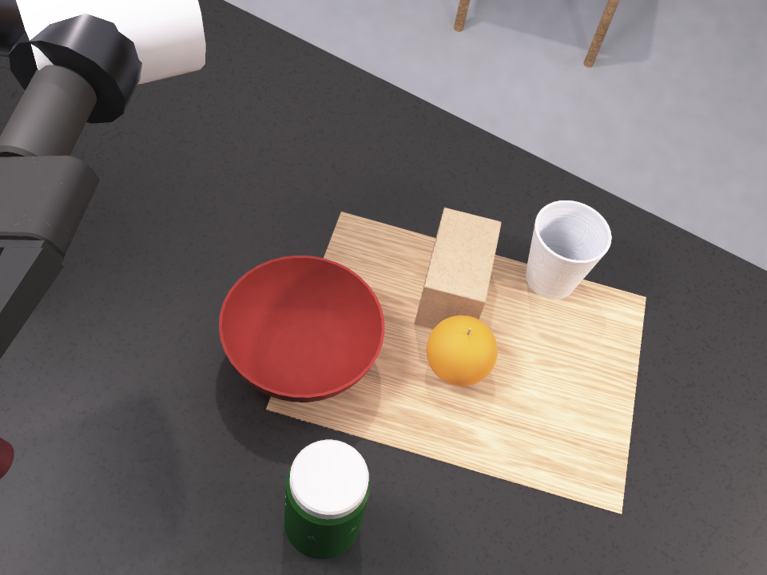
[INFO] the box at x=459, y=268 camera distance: 90.9 centimetres
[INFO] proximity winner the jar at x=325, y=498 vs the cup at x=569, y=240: the jar
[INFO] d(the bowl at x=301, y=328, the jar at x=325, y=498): 25.6 centimetres
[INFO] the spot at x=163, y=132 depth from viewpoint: 106.7 centimetres
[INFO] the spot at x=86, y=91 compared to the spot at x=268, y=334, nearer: the spot at x=86, y=91
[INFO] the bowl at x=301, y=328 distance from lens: 93.2 centimetres
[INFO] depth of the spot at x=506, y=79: 240.8 centimetres
